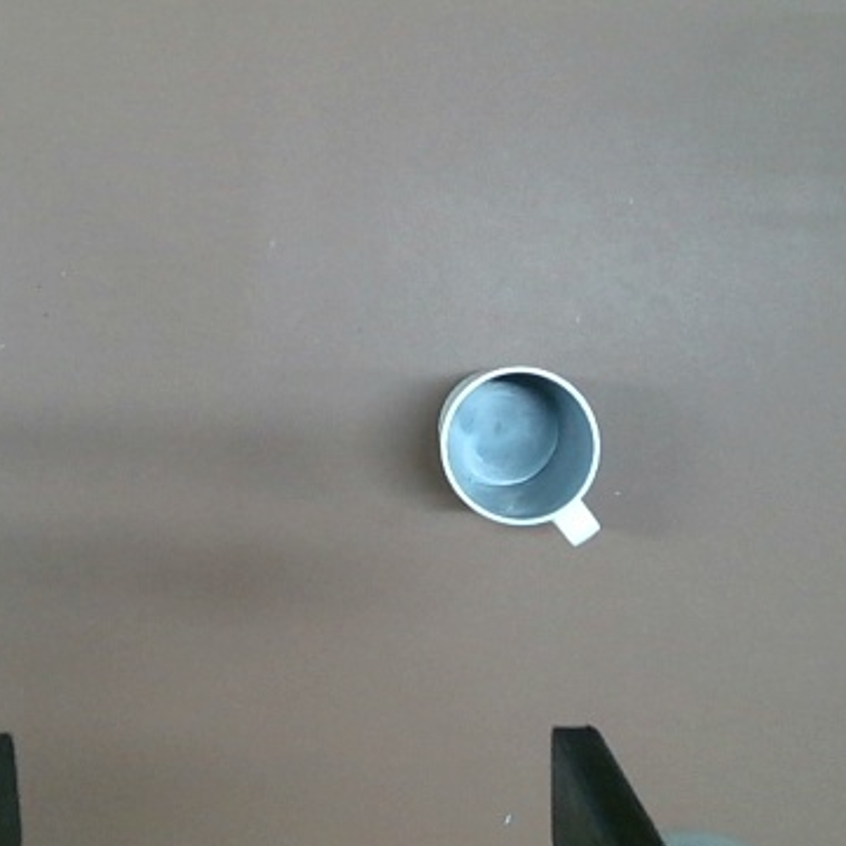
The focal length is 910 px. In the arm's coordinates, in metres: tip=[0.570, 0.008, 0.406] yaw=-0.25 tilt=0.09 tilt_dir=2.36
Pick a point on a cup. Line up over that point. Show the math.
Cup: at (521, 446)
Spot straight below the gripper: (376, 460)
Error right in the image ~ 0.092 m
Error up in the image ~ 0.009 m
Image right, in the arm's axes = (cos(yaw), sin(yaw)) = (cos(-0.25), sin(-0.25)) = (0.969, -0.247)
Image up, in the arm's axes = (-sin(yaw), cos(yaw)) = (0.247, 0.969)
Move = error right * image right + error up * image up = 0.092 * (0.969, -0.247) + 0.009 * (0.247, 0.969) = (0.091, -0.014) m
New position = tip + move = (0.570, 0.008) + (0.091, -0.014) = (0.661, -0.006) m
Distance to move = sqrt(0.091**2 + (-0.014)**2) = 0.092 m
Lined up to begin with (within 0.02 m)? 0.092 >= 0.02, so no
